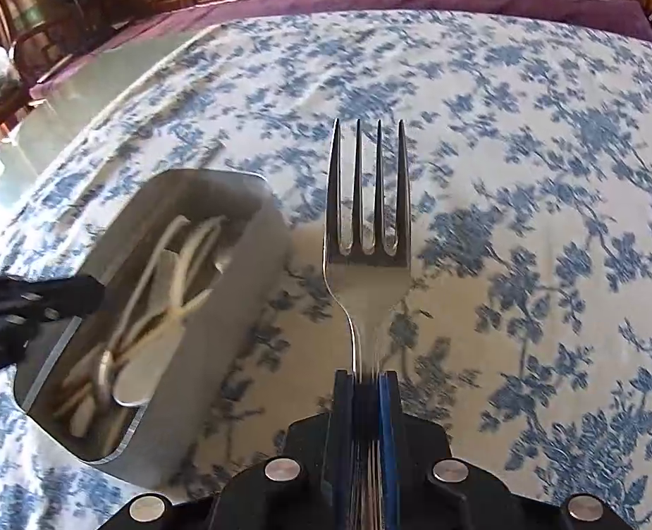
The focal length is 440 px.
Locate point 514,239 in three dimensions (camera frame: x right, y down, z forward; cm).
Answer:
(12.7, -1.8, 27.4)

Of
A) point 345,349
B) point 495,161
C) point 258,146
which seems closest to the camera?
point 345,349

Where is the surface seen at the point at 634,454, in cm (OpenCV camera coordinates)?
(15.9, 9.9, 16.8)

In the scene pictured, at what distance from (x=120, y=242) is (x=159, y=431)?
15.9 cm

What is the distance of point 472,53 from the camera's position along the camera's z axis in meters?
0.456

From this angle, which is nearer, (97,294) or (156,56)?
(97,294)

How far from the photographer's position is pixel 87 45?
1439 millimetres

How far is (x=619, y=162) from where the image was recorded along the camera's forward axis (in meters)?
0.297

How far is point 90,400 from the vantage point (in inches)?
10.04

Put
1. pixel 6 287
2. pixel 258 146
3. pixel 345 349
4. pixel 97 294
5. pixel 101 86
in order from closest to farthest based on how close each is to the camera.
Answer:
pixel 6 287 < pixel 97 294 < pixel 345 349 < pixel 258 146 < pixel 101 86

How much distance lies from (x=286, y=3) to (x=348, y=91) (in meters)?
0.885

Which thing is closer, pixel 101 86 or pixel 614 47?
pixel 614 47

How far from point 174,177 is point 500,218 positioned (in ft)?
0.807

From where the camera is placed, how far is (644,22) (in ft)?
2.287

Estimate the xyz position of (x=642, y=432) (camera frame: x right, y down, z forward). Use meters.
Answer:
(0.167, 0.089, 0.174)

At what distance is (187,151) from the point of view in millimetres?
436

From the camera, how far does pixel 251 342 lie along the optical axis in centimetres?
26.8

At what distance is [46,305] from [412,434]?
7.10 inches

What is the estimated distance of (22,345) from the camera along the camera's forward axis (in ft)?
0.484

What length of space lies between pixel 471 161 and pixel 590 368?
0.630ft

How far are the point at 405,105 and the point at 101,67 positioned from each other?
75.2 centimetres

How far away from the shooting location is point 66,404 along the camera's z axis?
0.828 ft
